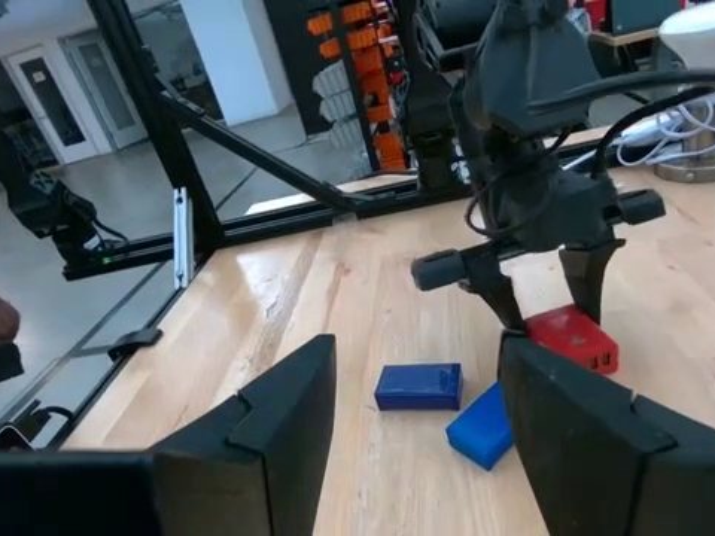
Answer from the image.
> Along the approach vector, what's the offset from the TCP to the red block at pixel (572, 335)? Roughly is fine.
0.21 metres
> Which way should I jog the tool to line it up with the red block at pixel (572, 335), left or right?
right
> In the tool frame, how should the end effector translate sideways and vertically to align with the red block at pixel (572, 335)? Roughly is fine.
0.13 metres right; 0.11 metres down
